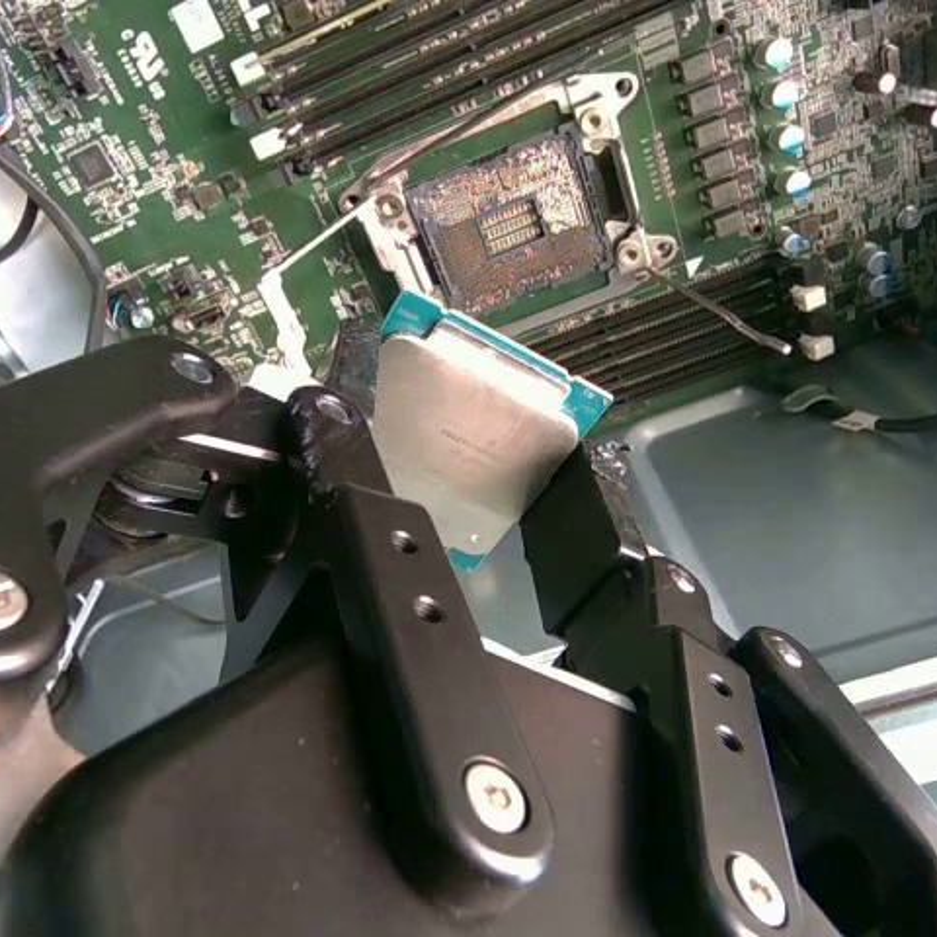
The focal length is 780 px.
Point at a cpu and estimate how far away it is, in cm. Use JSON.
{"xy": [475, 442], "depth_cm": 14.7}
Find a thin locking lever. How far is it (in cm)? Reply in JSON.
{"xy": [740, 325], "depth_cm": 28.3}
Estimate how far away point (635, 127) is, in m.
0.25
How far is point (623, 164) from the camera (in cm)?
25.3
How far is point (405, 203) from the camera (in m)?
0.26
